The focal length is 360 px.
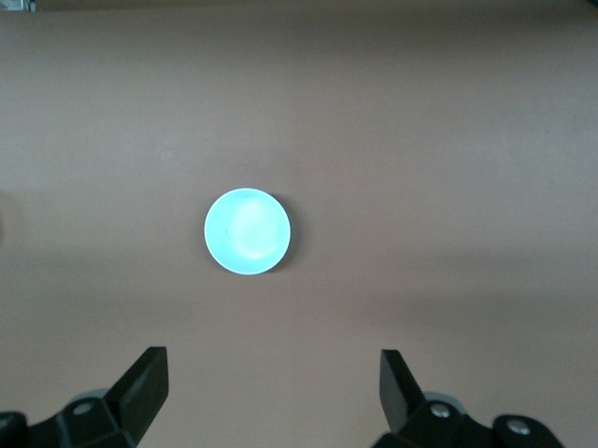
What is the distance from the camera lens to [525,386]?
1.732 ft

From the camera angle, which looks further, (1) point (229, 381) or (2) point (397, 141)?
(1) point (229, 381)

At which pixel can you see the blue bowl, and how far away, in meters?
(248, 232), 0.540 meters

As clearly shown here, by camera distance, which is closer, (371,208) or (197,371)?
(371,208)

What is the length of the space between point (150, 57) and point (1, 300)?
0.459m

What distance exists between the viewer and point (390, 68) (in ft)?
1.665

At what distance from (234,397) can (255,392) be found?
0.112 ft

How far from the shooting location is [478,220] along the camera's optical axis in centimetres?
51.5

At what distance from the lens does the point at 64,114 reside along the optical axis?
21.63 inches

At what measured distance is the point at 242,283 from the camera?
55.0 centimetres

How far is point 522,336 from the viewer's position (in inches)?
20.60

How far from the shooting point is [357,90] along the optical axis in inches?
20.21

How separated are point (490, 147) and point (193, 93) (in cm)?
43.4

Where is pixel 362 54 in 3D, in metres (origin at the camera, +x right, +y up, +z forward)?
(0.086, 0.242, 0.509)

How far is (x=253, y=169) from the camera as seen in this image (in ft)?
1.754

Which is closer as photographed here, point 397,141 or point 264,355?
point 397,141

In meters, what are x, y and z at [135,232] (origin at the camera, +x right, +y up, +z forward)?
(-0.257, -0.011, 0.557)

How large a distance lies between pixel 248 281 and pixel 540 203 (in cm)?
43.7
